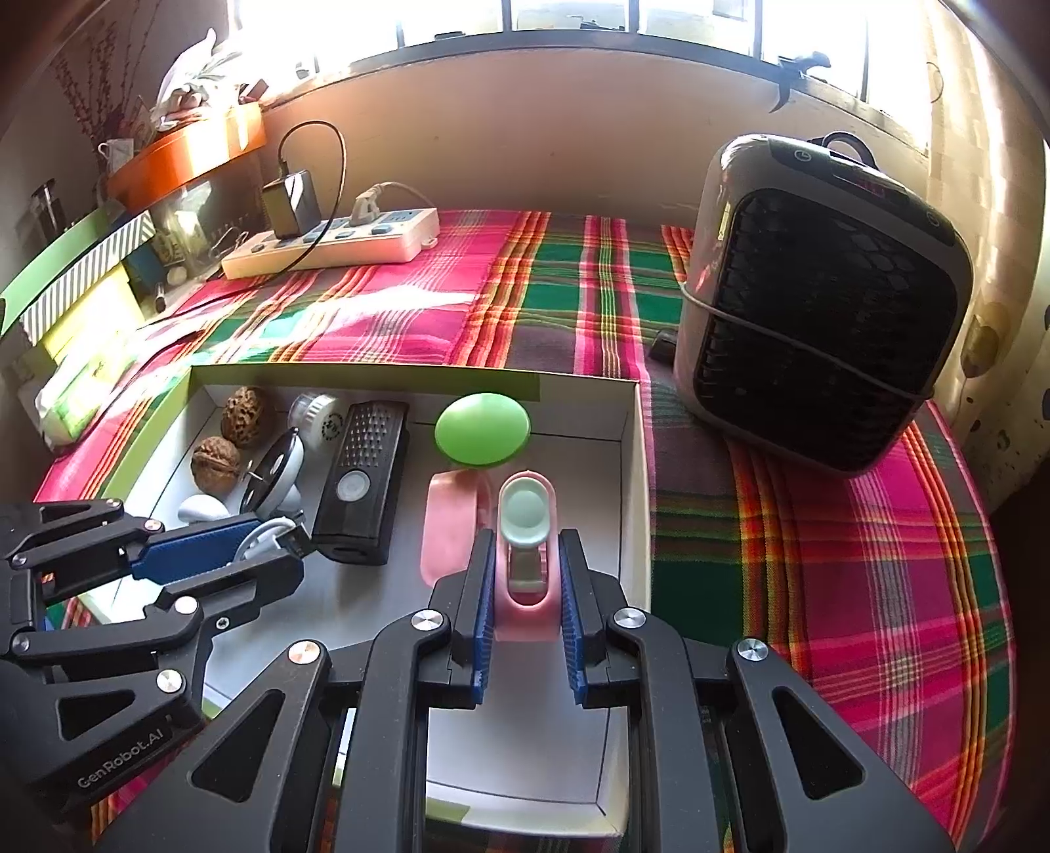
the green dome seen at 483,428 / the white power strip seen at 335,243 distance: 28 cm.
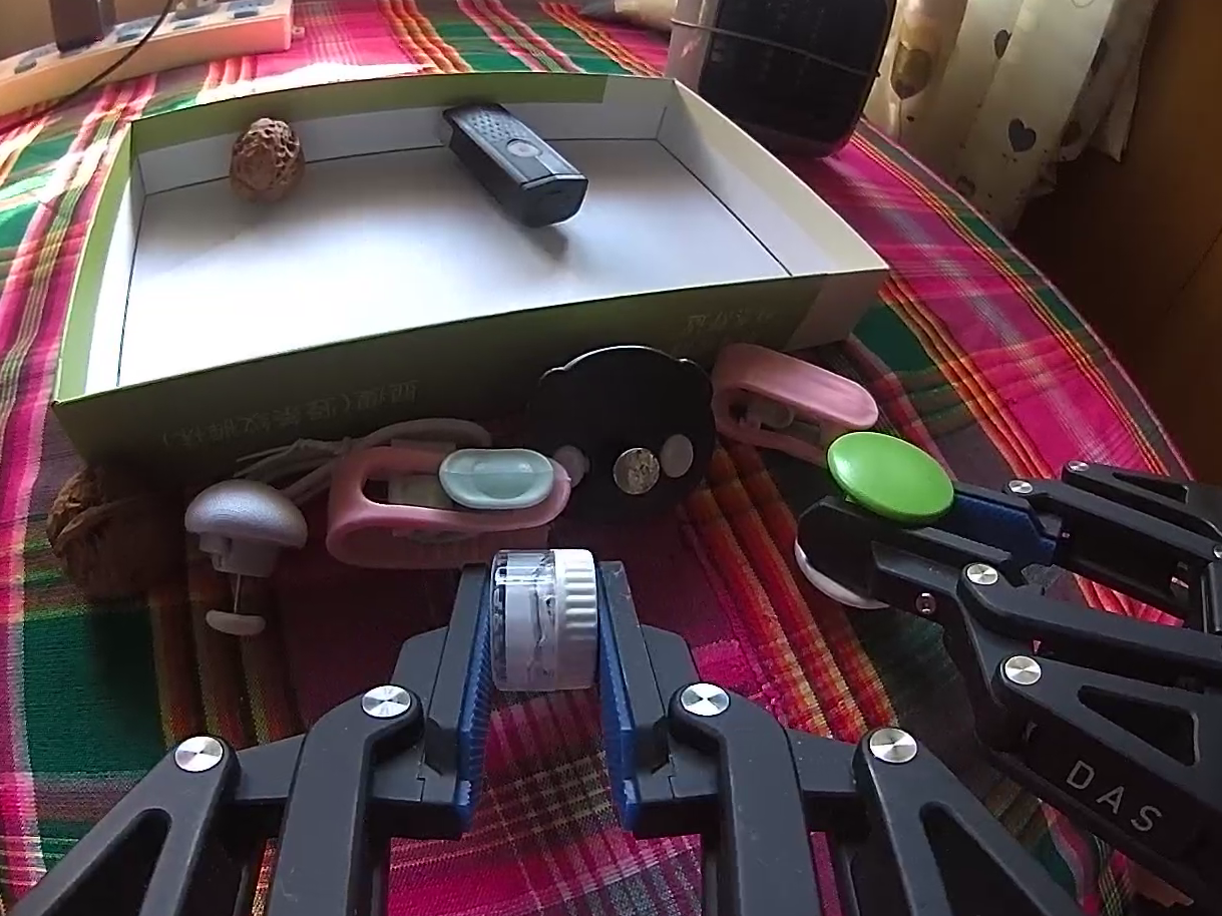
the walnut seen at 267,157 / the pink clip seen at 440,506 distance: 15 cm.
